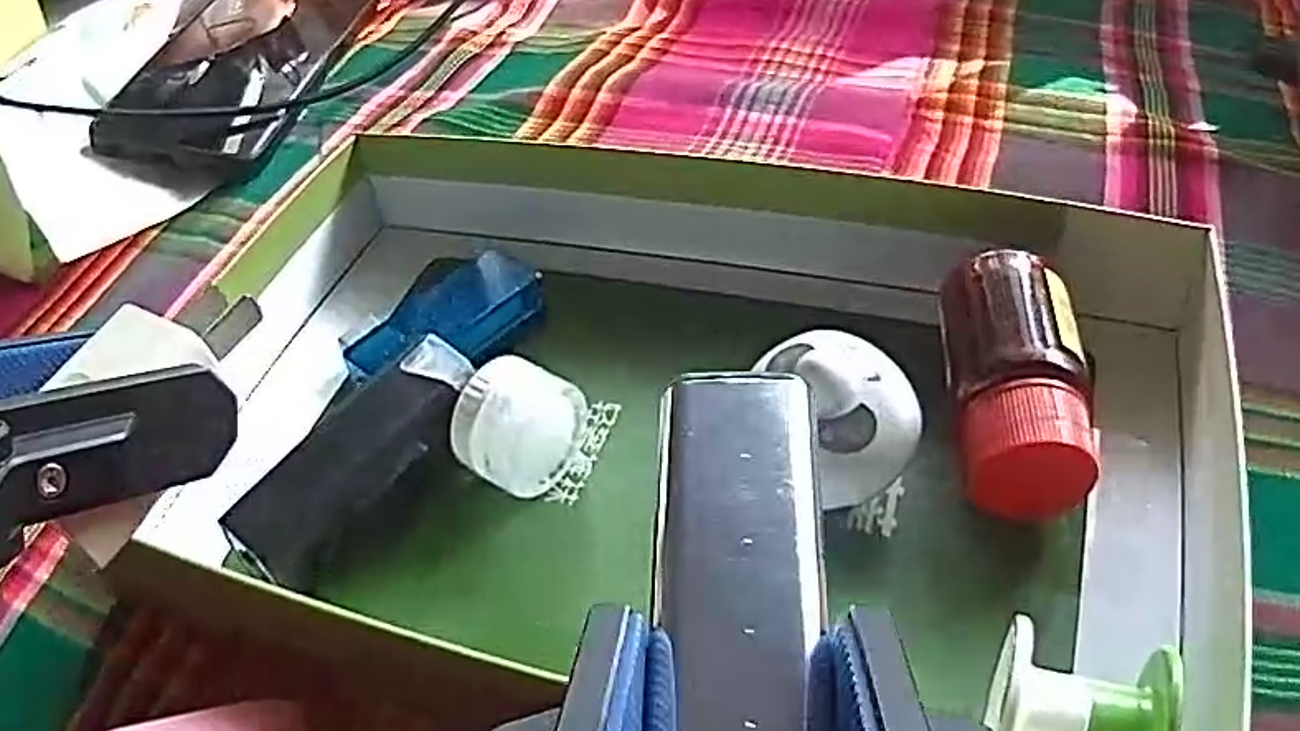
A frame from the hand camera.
the red cap how wide
No need to be exact. approximately 1 inch
dist the red cap located at (1031, 456) to the box located at (673, 263)? No need to be exact. approximately 5 inches
